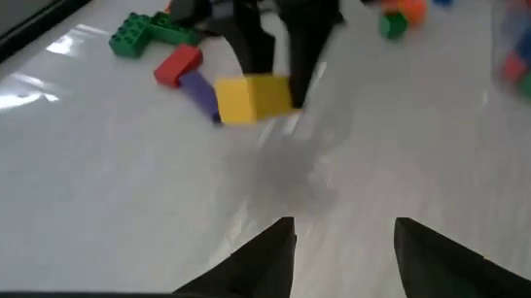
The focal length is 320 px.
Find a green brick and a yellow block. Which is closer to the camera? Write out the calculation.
Green brick: at (129, 42), depth ≈ 38.6 cm
Yellow block: at (252, 95), depth ≈ 19.9 cm
Comparison: 19.9 < 38.6
Closer: yellow block
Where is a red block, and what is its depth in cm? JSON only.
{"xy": [185, 59], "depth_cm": 38.5}
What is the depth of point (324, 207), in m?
0.311
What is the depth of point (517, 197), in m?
0.328
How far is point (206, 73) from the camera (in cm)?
39.5
